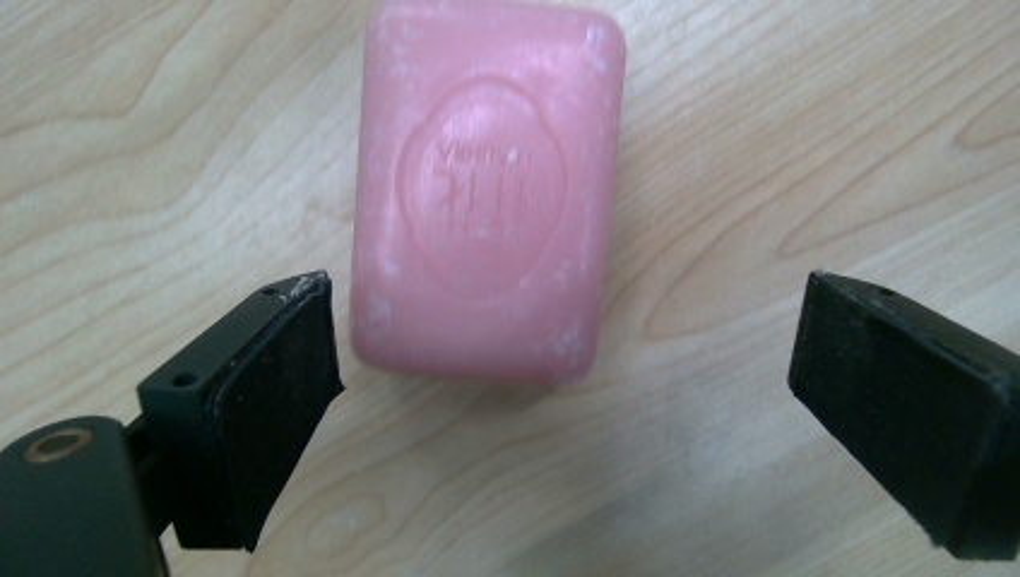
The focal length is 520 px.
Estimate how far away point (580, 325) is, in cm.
10.1
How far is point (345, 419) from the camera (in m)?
0.14
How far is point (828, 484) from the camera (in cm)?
13.4
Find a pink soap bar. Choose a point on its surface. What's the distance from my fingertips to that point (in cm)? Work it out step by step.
Where the fingertips would meet: pixel (556, 298), depth: about 11.2 cm
Pink soap bar: pixel (494, 75), depth: about 9.8 cm
Ahead = object depth - fingertip depth = 9.8 - 11.2 = -1.4 cm
Right of the fingertips: about -1.3 cm
Down from the fingertips: about -4.2 cm
Total distance = sqrt(ahead^2 + right^2 + down^2) = sqrt((-1.4)^2 + (-1.3)^2 + (-4.2)^2) = 4.6 cm
